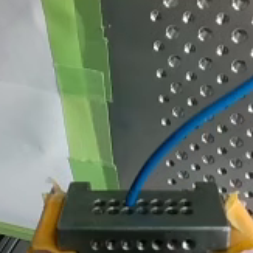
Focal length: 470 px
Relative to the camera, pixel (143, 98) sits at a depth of 32.8 cm.
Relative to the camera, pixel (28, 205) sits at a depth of 47.1 cm.
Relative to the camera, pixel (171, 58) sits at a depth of 30.0 cm.
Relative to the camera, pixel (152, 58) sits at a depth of 30.4 cm.
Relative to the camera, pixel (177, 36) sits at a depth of 28.8 cm.
